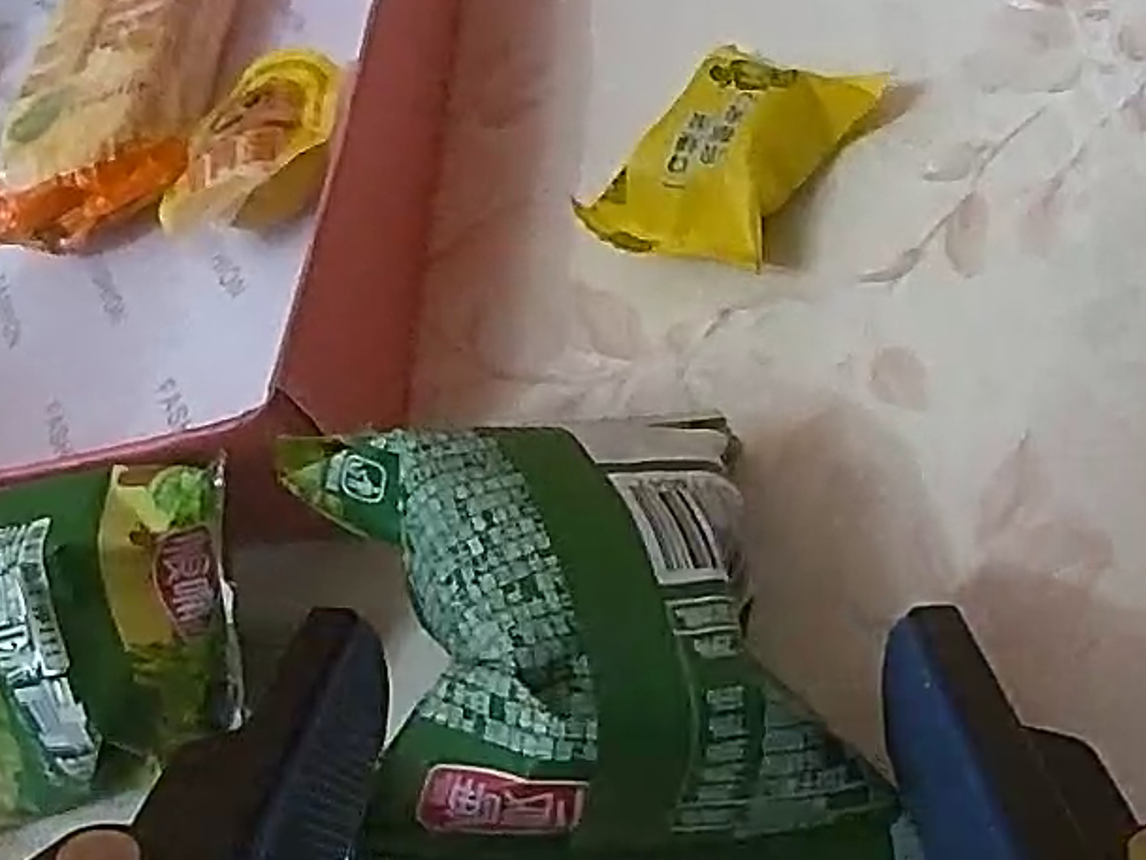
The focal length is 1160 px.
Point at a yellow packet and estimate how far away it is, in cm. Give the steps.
Position in the image: (731, 155)
Edges: (673, 99), (793, 202)
Size in the image = sqrt((793 - 673)^2 + (202 - 99)^2) = 158 px
Actual size ≈ 2.3 cm
Distance = focal length * actual size / size in the image = 1160 * 2.3 / 158 = 16.9 cm
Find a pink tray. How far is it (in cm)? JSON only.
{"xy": [373, 239], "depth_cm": 15.9}
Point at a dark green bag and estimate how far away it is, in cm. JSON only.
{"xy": [618, 672], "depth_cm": 9.5}
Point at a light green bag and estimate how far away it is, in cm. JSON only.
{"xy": [53, 635], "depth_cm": 11.2}
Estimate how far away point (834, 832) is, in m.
0.10
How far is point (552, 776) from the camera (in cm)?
9.3
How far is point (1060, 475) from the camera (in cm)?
13.1
